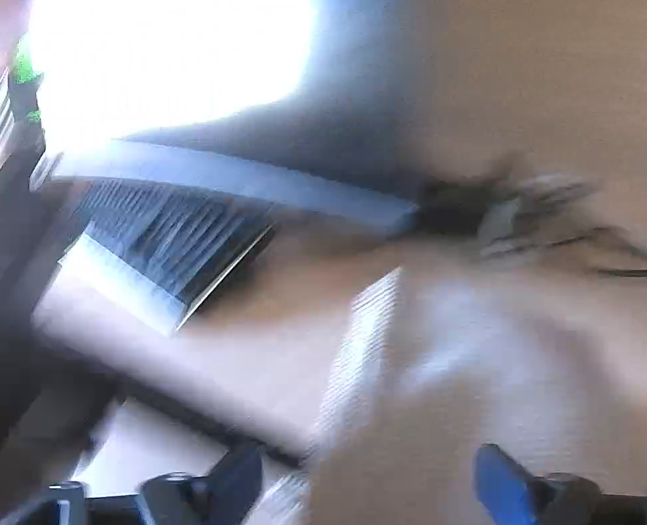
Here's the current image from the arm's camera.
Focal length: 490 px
farther from lens, the spot at pixel (460, 110) or the spot at pixel (636, 151): the spot at pixel (460, 110)
greater camera distance (the spot at pixel (414, 61), the spot at pixel (532, 493)): the spot at pixel (414, 61)
camera depth of the spot at pixel (360, 149): 14 inches
the spot at pixel (556, 201) depth value: 17 inches
depth to the spot at pixel (568, 274): 17 inches
distance from the spot at pixel (414, 61) to the spot at pixel (636, 151): 9 inches
